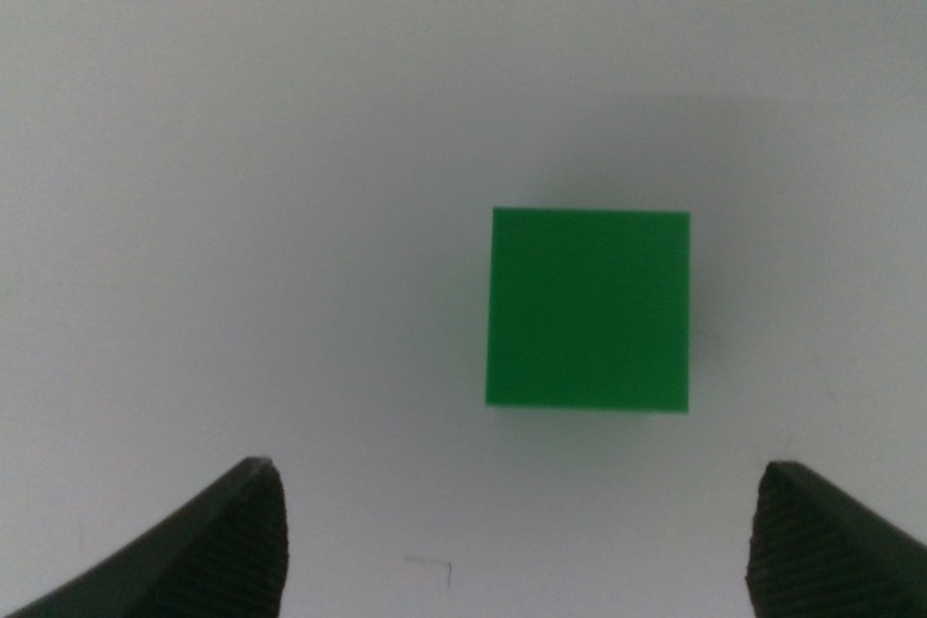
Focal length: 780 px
the green cube distance from fingertips (cm)	7.8
